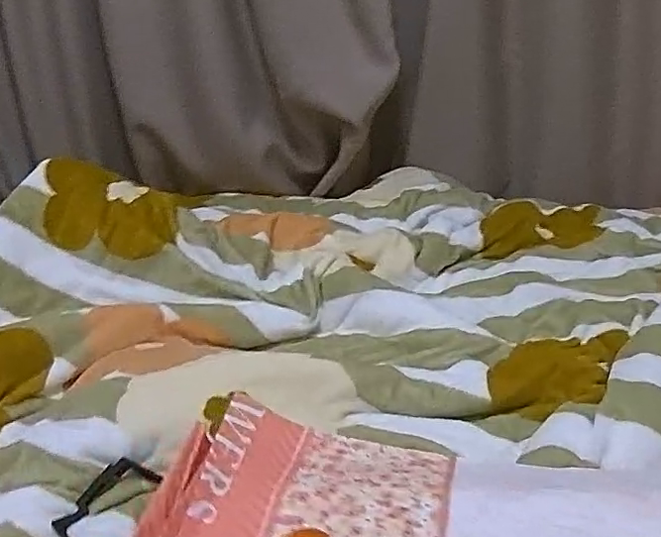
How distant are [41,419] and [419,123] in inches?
37.44

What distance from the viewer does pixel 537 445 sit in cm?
72.5

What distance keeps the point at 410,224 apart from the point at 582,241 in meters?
0.298

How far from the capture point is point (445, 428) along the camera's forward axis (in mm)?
817

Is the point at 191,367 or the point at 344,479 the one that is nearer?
the point at 344,479

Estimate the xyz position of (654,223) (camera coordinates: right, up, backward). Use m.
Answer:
(0.592, 0.099, -1.278)

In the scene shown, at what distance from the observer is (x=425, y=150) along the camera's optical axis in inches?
60.00

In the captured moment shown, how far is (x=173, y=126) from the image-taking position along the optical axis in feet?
4.866

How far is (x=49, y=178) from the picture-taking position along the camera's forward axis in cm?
119.2

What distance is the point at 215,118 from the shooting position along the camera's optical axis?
1.464 metres

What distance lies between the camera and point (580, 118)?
1.450 meters

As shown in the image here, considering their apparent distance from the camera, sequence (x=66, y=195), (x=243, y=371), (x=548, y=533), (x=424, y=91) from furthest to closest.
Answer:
(x=424, y=91)
(x=66, y=195)
(x=243, y=371)
(x=548, y=533)

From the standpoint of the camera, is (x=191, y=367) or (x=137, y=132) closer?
(x=191, y=367)

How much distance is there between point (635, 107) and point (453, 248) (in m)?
0.547

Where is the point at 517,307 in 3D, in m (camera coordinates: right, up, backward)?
(0.267, -0.053, -1.036)

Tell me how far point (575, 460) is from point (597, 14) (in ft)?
3.313

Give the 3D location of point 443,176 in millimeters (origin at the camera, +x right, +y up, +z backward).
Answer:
(231, 193, -1524)

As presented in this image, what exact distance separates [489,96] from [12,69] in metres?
1.034

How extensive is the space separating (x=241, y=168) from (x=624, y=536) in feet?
3.989

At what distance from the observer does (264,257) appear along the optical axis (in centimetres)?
115.4

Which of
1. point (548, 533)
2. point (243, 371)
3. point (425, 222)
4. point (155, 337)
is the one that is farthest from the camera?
point (425, 222)

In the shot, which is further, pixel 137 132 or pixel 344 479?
pixel 137 132

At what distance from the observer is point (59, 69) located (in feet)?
4.974
